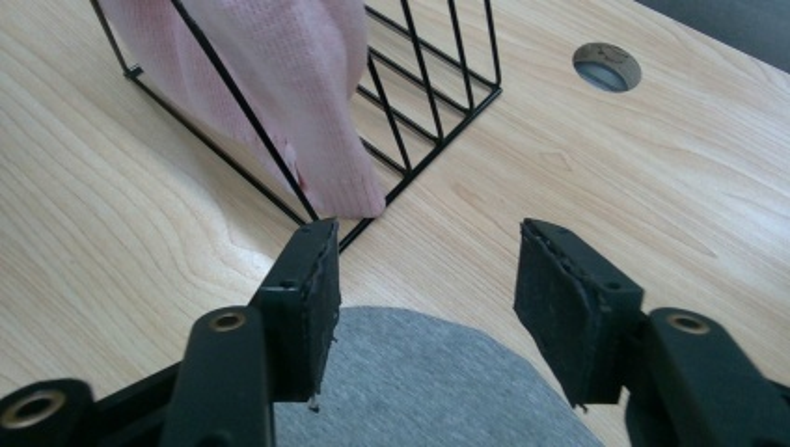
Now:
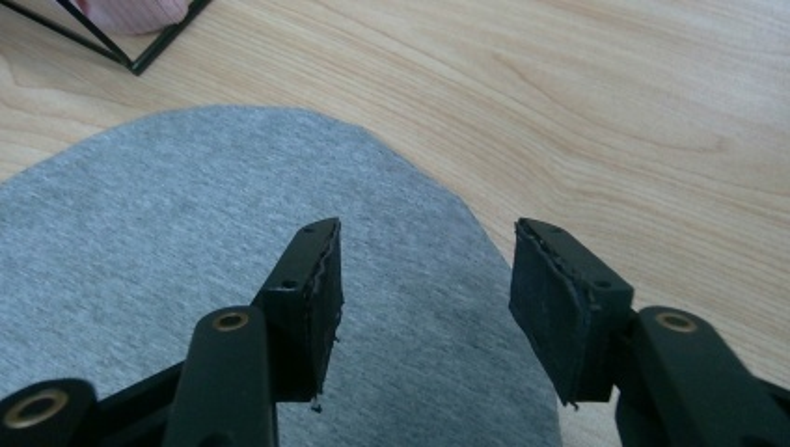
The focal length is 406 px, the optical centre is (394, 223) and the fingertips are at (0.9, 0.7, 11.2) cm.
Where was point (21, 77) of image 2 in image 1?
[235, 236]
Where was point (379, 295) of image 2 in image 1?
out of view
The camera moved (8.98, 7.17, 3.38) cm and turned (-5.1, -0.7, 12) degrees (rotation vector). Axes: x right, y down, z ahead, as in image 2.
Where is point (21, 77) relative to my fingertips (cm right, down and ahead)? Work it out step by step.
Same point in image 1: (235, 236)
Lens distortion: small
Corrected for the turn = (235, 236) rotated by (5.1, 0.7, -12) degrees = (243, 232)
Parallax in x = 243 - 21 = 222 px
Pixels from centre = 243 - 394 = -151 px
Depth = (focal length * move right - pixels from centre * move ahead) / parallax = (406 * 8.98 - (-151) * 3.38) / 222 = (3645.88 - (-510.38)) / 222 = 4156.26 / 222 = 18.7 cm
Right of the camera = (x - centre x) * depth / focal length = (21 - 394) * 18.7 / 406 = -17.2 cm
Down from the camera = (y - centre y) * depth / focal length = (77 - 223) * 18.7 / 406 = -6.7 cm
Offset = (right, down, depth) - fingertips = (-17.2, -6.7, 18.7) - (0.9, 0.7, 11.2) = (-18.1, -7.4, 7.5) cm
Would the fingertips close on that exact spot? no
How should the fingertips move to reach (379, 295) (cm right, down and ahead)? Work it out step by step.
Same point in image 1: out of view, so can't triangulate
Depth: about 13.5 cm
Right of the camera = (x - centre x) * depth / focal length = (379 - 394) * 13.5 / 406 = -0.5 cm
Down from the camera = (y - centre y) * depth / focal length = (295 - 223) * 13.5 / 406 = 2.4 cm
Offset = (right, down, depth) - fingertips = (-0.5, 2.4, 13.5) - (0.9, 0.7, 11.2) = (-1.4, 1.7, 2.3) cm
Would the fingertips close on that exact spot? no
